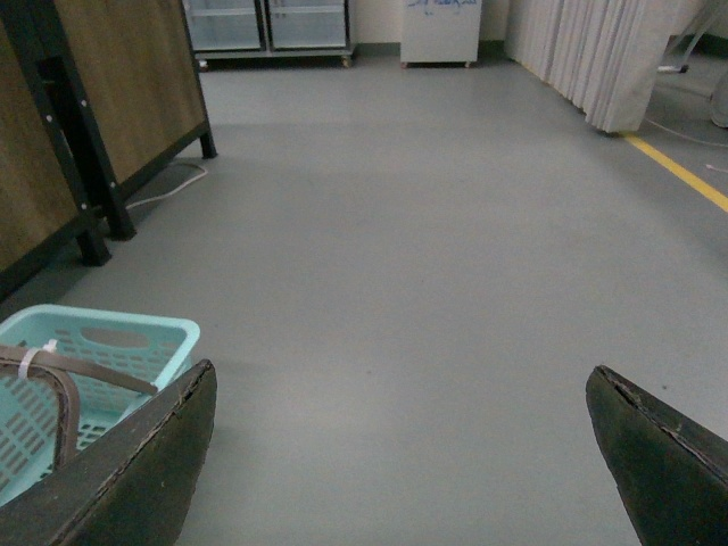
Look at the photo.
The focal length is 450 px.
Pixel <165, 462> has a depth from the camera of 8 cm.
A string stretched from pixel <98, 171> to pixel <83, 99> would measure 17 cm.
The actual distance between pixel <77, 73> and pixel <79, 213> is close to 32 cm.
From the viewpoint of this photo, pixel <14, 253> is 88 cm away.
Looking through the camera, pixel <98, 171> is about 112 cm away.
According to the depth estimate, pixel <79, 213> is 106 cm from the camera.
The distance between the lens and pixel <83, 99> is 104 cm.
